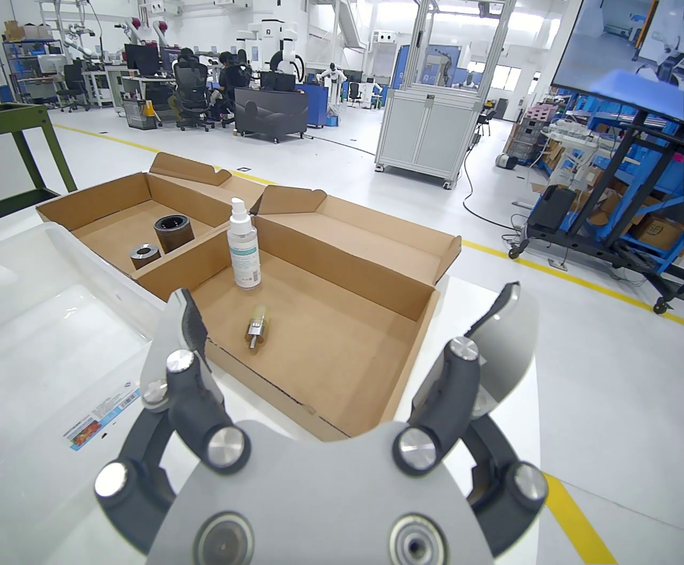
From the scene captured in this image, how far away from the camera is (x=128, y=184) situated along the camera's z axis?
55.4cm

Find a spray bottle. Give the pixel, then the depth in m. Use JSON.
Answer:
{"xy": [244, 252], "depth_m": 0.373}

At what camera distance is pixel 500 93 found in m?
5.031

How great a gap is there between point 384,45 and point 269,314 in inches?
323.31

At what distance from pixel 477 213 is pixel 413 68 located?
168.6 cm

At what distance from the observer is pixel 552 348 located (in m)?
1.088

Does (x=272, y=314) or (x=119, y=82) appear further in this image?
(x=119, y=82)

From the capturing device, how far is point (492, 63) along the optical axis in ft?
6.450

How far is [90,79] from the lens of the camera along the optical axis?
4317 millimetres

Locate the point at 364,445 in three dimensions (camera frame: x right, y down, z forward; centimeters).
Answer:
(0.7, 4.1, 5.9)

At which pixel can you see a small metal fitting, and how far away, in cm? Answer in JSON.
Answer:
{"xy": [255, 331], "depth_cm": 32.6}

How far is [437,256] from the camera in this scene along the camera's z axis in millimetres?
525

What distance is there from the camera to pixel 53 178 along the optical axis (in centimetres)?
207.5

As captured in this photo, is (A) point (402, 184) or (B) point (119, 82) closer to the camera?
(A) point (402, 184)

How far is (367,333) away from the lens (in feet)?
1.183

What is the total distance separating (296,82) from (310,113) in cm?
79.8

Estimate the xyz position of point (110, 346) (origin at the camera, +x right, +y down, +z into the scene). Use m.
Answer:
(-0.279, 0.095, 0.310)

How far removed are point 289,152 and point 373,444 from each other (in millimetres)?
3936
